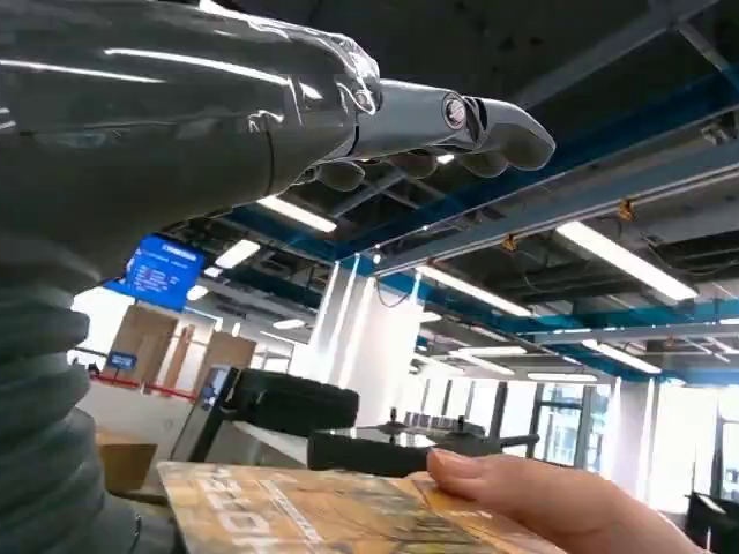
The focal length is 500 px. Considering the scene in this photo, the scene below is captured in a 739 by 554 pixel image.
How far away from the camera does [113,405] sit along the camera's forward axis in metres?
1.517

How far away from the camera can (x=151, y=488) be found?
1.411 metres

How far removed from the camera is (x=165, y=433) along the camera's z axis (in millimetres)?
1527

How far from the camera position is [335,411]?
1.030 metres

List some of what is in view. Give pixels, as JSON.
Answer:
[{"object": "card", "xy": [308, 513]}]

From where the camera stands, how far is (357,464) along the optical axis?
505 millimetres
